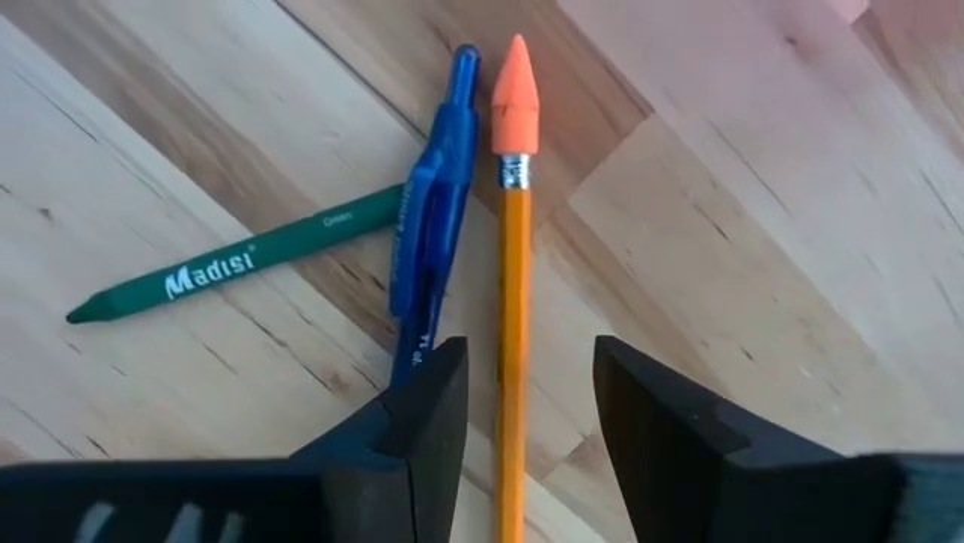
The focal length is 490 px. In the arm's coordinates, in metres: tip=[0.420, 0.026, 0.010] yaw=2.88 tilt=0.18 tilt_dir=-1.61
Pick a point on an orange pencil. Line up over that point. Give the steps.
Orange pencil: pixel (512, 302)
Going straight down, the gripper lands at: (536, 339)
Gap right in the picture ≈ -0.006 m
Gap up in the picture ≈ 0.010 m
Picture right, in the arm's axes = (cos(yaw), sin(yaw)) = (cos(2.88), sin(2.88)) = (-0.966, 0.259)
Picture up, in the arm's axes = (-sin(yaw), cos(yaw)) = (-0.259, -0.966)
Move = gap right × picture right + gap up × picture up = -0.006 × (-0.966, 0.259) + 0.010 × (-0.259, -0.966) = (0.003, -0.011) m
Target = tip + move = (0.420, 0.026) + (0.003, -0.011) = (0.423, 0.015) m
Length of the move = √(0.003² + (-0.011)²) = 0.011 m
Lined up before the move (within 0.02 m)? 0.011 < 0.02, so yes
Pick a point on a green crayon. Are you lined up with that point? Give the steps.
Green crayon: pixel (226, 272)
Going straight down, the gripper lands at: (536, 339)
Gap right in the picture ≈ -0.074 m
Gap up in the picture ≈ 0.016 m
Picture right, in the arm's axes = (cos(yaw), sin(yaw)) = (cos(2.88), sin(2.88)) = (-0.966, 0.259)
Picture up, in the arm's axes = (-sin(yaw), cos(yaw)) = (-0.259, -0.966)
Move = gap right × picture right + gap up × picture up = -0.074 × (-0.966, 0.259) + 0.016 × (-0.259, -0.966) = (0.067, -0.035) m
Target = tip + move = (0.420, 0.026) + (0.067, -0.035) = (0.487, -0.009) m
Length of the move = √(0.067² + (-0.035)²) = 0.076 m
Lined up (within 0.02 m)? 0.076 ≥ 0.02, so no
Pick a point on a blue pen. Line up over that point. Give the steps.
Blue pen: pixel (430, 227)
Going straight down, the gripper lands at: (536, 339)
Gap right in the picture ≈ -0.025 m
Gap up in the picture ≈ 0.027 m
Picture right, in the arm's axes = (cos(yaw), sin(yaw)) = (cos(2.88), sin(2.88)) = (-0.966, 0.259)
Picture up, in the arm's axes = (-sin(yaw), cos(yaw)) = (-0.259, -0.966)
Move = gap right × picture right + gap up × picture up = -0.025 × (-0.966, 0.259) + 0.027 × (-0.259, -0.966) = (0.017, -0.033) m
Target = tip + move = (0.420, 0.026) + (0.017, -0.033) = (0.437, -0.007) m
Length of the move = √(0.017² + (-0.033)²) = 0.037 m
Lined up before the move (within 0.02 m)? 0.037 ≥ 0.02, so no
